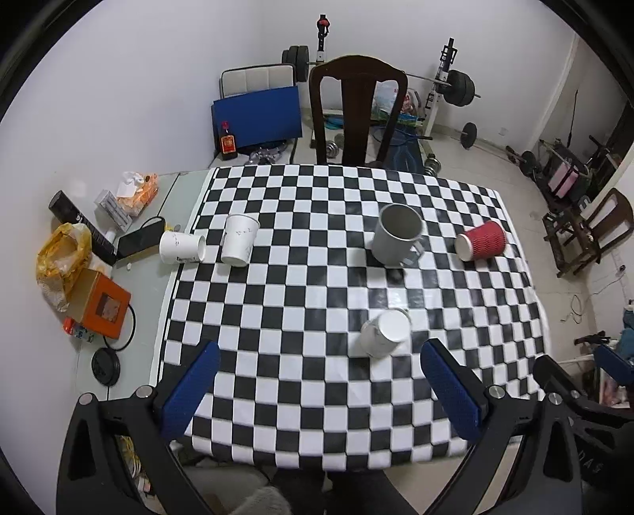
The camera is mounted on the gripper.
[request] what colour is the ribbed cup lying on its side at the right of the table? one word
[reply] Red
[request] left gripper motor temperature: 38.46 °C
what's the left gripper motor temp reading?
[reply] 38.46 °C
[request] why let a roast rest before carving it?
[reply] Resting lets the juices settle back into the meat so fewer run out when it's cut.
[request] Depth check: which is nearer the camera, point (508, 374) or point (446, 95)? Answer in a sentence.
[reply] Of the two, point (508, 374) and point (446, 95), the one nearest the camera is point (508, 374).
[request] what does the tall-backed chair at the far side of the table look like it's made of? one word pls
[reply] Wood
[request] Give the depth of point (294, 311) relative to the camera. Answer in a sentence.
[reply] Point (294, 311) is at a depth of 44.4 centimetres.
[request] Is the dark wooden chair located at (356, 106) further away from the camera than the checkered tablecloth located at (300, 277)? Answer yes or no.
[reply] Yes.
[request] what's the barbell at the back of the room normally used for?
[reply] It's used for lifting weights as strength training.
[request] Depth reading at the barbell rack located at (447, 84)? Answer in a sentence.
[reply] The barbell rack located at (447, 84) has a depth from the camera of 134.2 centimetres.
